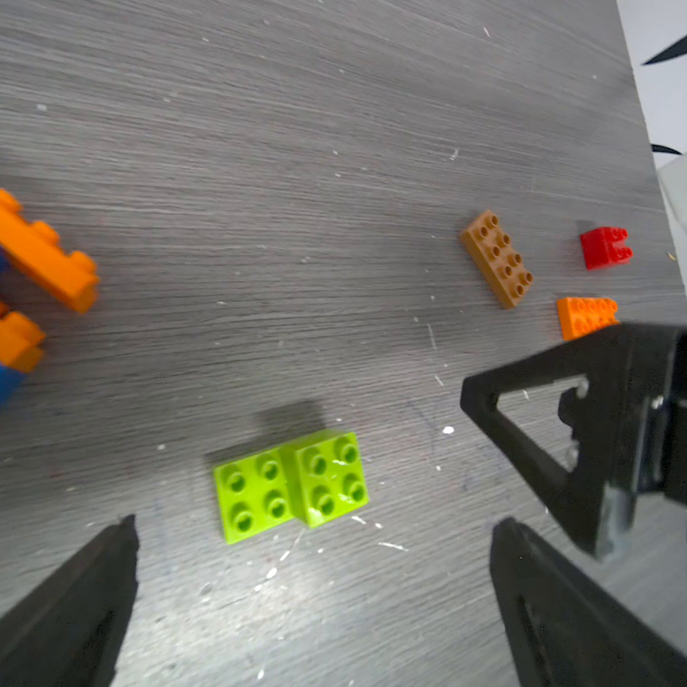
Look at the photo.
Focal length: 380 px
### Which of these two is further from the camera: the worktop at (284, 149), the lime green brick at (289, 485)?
I'd go with the worktop.

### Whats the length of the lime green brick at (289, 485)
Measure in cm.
7 centimeters, roughly.

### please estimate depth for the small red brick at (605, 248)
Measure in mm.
Its depth is about 334 millimeters.

